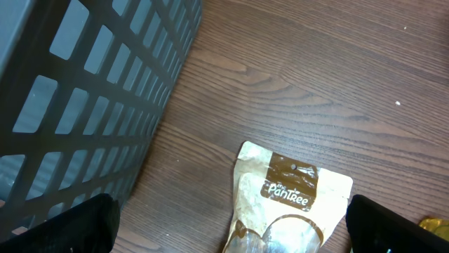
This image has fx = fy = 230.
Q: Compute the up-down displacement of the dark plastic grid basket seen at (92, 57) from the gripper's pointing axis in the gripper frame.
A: 51 millimetres up.
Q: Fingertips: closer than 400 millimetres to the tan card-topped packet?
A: Yes
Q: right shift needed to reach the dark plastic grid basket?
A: No
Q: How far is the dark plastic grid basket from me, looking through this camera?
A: It's about 129 millimetres away.
